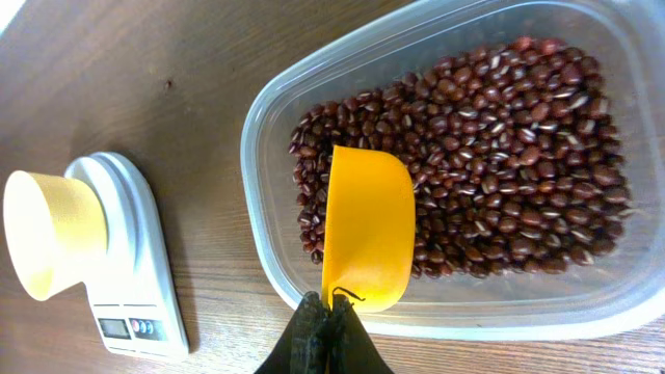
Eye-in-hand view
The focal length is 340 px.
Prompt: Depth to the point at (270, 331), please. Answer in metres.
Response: Looking through the camera, the point at (270, 331) is about 0.271 m away.

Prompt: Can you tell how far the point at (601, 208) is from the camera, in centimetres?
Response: The depth of the point at (601, 208) is 11.8 cm.

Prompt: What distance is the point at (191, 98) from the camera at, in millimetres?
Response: In this image, the depth of the point at (191, 98) is roughly 300 mm.

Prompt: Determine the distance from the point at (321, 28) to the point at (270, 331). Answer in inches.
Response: The vector from the point at (321, 28) to the point at (270, 331) has a length of 9.1 in.

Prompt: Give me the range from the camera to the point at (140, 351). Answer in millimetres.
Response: The distance from the camera to the point at (140, 351) is 356 mm.

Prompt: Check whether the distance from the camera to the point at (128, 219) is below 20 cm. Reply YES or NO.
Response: NO

